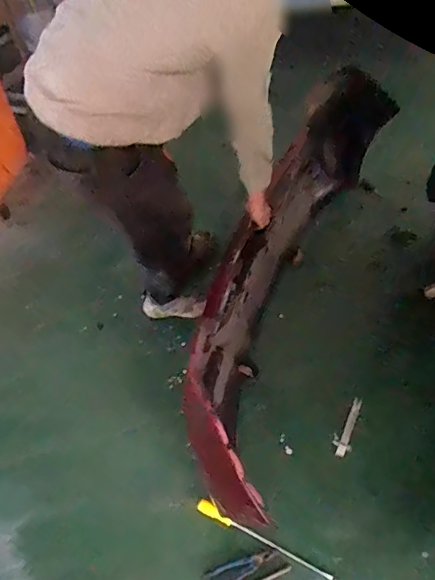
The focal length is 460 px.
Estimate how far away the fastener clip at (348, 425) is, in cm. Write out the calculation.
Opposite edges: (361, 399), (336, 457)
Actual size ≈ 19.8 cm
Apparent size = sqrt((361 - 336)^2 + (457 - 399)^2) = 63 px
Distance from the camera = focal length * actual size / apparent size = 460 * 19.8 / 63 = 144.6 cm
